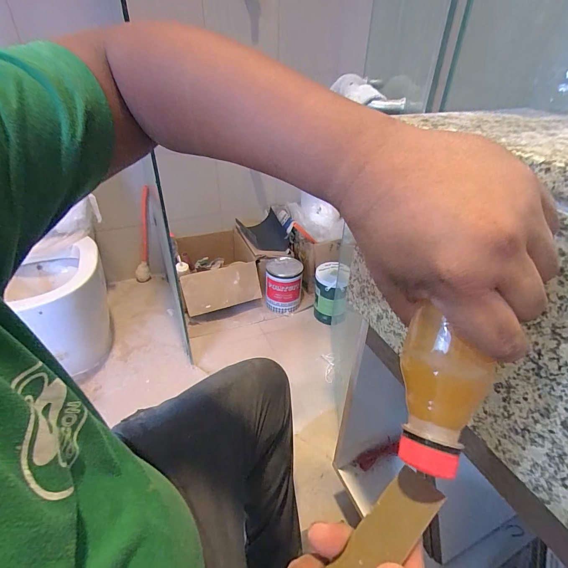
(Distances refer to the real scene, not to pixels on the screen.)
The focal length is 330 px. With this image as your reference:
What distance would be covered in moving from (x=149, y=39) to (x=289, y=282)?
49.32 inches

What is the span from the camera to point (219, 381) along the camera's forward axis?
0.599 m

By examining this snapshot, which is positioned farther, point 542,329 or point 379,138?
point 542,329

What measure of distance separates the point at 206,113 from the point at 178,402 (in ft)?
1.557

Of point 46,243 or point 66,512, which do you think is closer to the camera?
point 66,512

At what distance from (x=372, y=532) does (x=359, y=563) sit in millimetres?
16

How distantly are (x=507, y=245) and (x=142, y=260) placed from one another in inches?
69.27

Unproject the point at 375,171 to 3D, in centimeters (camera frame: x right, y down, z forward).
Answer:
(4.9, -6.0, 17.7)

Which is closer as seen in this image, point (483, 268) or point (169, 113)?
point (483, 268)

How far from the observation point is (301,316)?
61.09 inches

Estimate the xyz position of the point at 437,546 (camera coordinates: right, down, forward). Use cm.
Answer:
(29.7, 50.7, 64.6)

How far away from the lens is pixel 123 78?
25.3 centimetres

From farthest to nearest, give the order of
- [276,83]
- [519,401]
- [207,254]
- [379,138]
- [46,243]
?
[207,254] → [46,243] → [519,401] → [276,83] → [379,138]

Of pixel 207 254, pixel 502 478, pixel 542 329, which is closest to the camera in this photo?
pixel 542 329

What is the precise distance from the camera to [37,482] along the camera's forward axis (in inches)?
7.97

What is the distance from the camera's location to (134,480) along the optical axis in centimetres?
29.9

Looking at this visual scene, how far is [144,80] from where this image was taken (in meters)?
0.254

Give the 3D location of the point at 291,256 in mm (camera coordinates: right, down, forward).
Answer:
(36, -137, 1640)

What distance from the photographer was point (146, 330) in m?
1.397

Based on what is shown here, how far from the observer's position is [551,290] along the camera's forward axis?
0.788 ft

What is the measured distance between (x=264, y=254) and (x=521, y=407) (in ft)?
4.510

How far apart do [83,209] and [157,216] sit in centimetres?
42.2

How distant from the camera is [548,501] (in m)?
0.281
